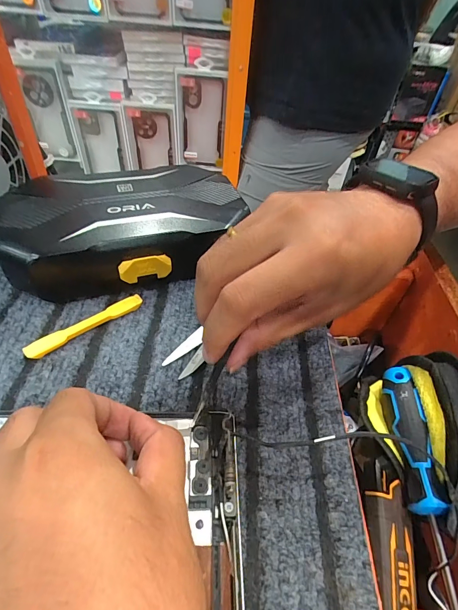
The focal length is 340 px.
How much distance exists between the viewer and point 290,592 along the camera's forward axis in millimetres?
149

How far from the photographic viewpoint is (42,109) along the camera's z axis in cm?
68.9

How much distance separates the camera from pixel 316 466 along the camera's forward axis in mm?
186

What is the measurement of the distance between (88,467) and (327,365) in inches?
6.63

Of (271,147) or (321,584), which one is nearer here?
(321,584)

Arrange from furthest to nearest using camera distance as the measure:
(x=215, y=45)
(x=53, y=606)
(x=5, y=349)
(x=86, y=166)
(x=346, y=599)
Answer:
(x=86, y=166), (x=215, y=45), (x=5, y=349), (x=346, y=599), (x=53, y=606)

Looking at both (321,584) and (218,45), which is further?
(218,45)

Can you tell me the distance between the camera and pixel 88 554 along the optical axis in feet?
0.296

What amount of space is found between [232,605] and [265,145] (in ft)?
2.369

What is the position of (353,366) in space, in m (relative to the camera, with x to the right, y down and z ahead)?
(0.127, 0.063, 0.347)

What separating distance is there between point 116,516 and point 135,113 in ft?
2.477

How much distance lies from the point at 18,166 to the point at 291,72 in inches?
20.47

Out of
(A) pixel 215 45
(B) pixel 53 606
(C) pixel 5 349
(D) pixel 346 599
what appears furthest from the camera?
(A) pixel 215 45

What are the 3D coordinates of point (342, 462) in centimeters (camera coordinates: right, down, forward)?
(6.3, 8.7, 18.8)

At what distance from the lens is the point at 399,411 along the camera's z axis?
278 millimetres

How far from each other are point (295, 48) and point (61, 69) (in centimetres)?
43.8

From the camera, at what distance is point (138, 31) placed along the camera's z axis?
60.1cm

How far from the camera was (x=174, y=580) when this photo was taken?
9.8 centimetres

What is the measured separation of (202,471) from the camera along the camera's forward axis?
17.5 centimetres

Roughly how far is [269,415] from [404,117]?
6.670 ft

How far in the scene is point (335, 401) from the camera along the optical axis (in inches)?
8.42

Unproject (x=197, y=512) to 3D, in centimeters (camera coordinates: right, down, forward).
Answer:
(-1.5, 10.1, 16.6)

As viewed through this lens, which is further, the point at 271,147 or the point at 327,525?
the point at 271,147
